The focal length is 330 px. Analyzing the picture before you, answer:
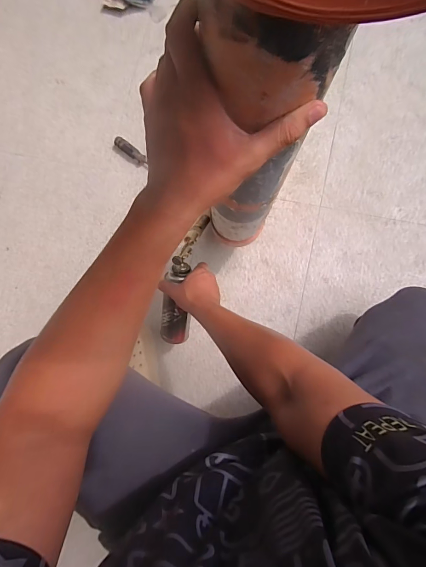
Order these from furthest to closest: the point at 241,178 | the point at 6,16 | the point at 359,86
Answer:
the point at 6,16
the point at 359,86
the point at 241,178

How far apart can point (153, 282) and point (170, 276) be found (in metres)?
0.38

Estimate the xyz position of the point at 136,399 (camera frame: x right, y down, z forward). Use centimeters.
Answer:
(-10.2, 15.4, 44.5)

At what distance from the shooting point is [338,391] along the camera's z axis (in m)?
0.32

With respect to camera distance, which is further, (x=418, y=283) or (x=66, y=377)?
(x=418, y=283)

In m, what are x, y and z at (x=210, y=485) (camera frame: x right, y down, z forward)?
(-0.003, 0.208, 0.344)

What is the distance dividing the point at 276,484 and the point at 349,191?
2.549ft

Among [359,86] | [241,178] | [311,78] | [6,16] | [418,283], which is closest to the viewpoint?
[311,78]

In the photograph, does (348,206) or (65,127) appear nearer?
(348,206)

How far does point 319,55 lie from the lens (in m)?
0.21

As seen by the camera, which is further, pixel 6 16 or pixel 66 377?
pixel 6 16

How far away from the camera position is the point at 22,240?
942 millimetres

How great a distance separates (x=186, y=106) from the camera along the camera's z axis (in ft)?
0.82

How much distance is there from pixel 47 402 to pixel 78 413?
1.13 inches

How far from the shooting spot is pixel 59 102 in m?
0.99

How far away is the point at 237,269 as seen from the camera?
87.1 cm

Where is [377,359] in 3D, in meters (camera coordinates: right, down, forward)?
(0.262, 0.121, 0.534)

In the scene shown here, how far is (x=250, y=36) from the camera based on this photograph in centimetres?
19.2

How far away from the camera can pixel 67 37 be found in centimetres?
104.3

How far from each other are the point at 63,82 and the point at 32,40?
217mm

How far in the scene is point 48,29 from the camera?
3.486 ft

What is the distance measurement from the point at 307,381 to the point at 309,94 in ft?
0.86

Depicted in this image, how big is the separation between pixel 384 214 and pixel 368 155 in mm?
166
